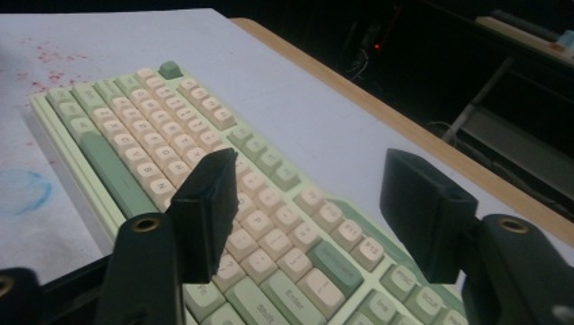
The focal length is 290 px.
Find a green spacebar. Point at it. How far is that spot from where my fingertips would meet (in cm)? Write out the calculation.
Where the fingertips would meet: pixel (307, 172), depth ≈ 11.0 cm
Green spacebar: pixel (134, 203), depth ≈ 19.0 cm
Ahead = object depth − fingertip depth = 19.0 − 11.0 = 8.0 cm
Right of the fingertips ≈ -10.6 cm
Down from the fingertips ≈ 2.3 cm
Straight-line distance = √(ahead² + right² + down²) = √(8.0² + (-10.6)² + 2.3²) = 13.5 cm
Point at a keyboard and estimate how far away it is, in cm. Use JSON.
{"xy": [316, 267], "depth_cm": 19.1}
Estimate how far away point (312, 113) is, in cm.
38.2
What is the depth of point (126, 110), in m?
0.25
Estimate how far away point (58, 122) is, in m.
0.23
